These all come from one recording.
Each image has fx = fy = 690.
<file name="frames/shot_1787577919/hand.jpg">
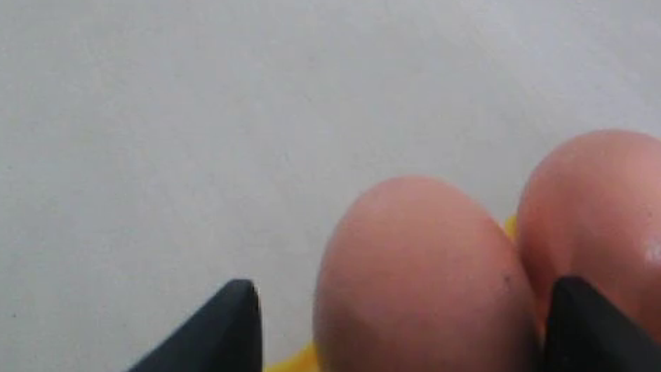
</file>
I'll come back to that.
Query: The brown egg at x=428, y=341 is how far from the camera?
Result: 10.1 centimetres
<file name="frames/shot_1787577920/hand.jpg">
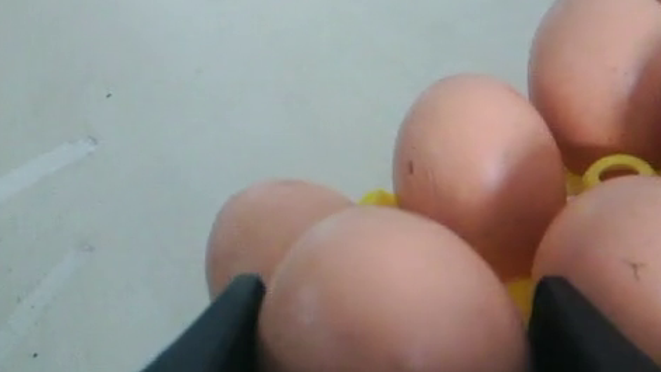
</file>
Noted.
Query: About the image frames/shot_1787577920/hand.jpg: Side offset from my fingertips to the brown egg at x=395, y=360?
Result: left 0.1 centimetres
